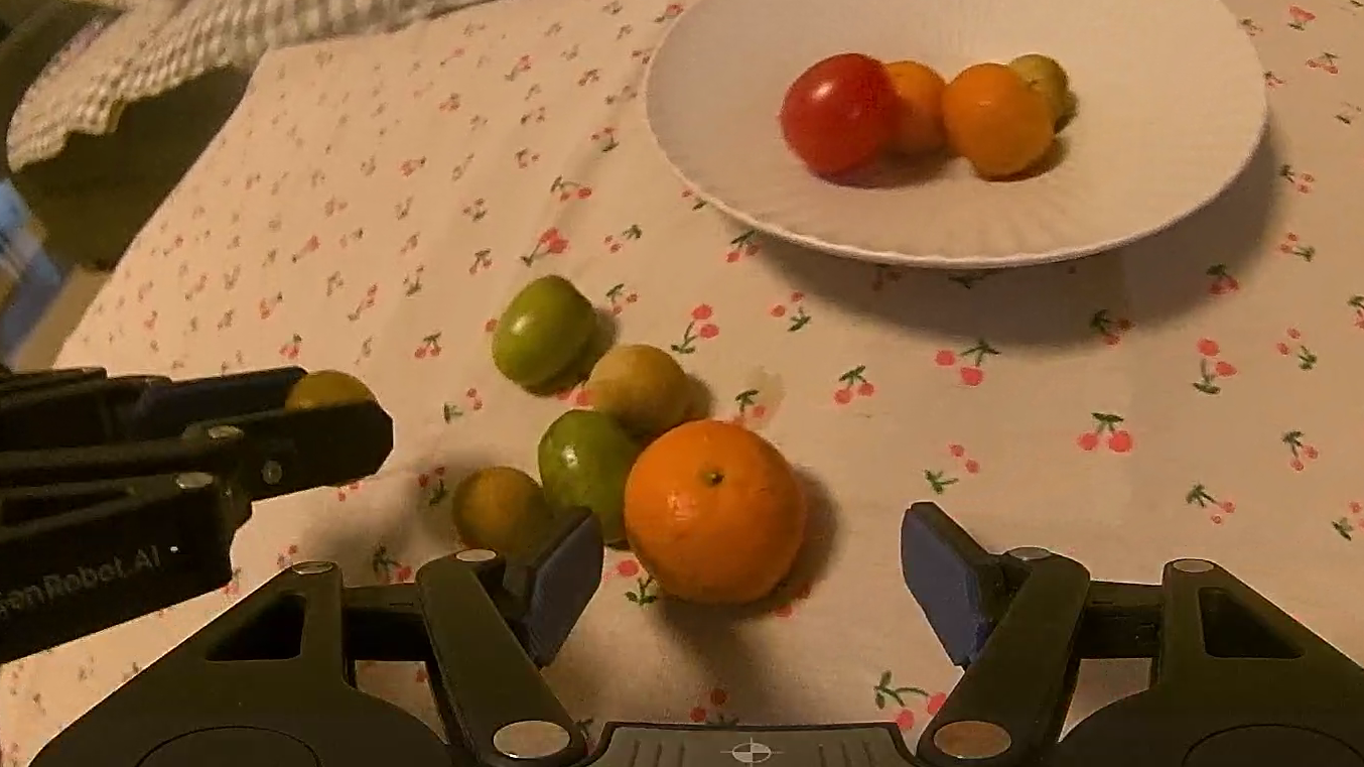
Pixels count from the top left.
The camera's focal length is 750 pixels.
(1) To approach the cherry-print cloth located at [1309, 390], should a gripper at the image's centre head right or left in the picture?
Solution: Right
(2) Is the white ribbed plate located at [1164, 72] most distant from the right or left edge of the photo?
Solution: Left
